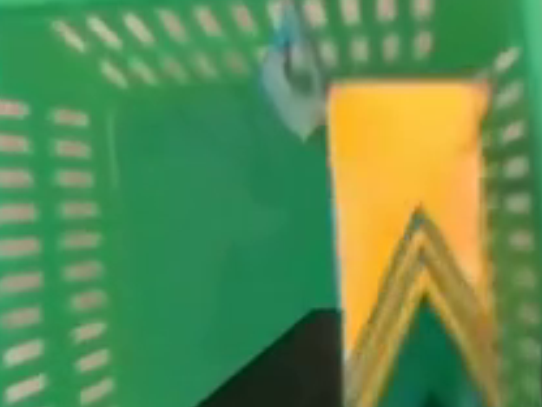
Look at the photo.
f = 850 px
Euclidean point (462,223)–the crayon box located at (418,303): 12 millimeters.
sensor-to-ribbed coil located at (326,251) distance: Not in this picture.
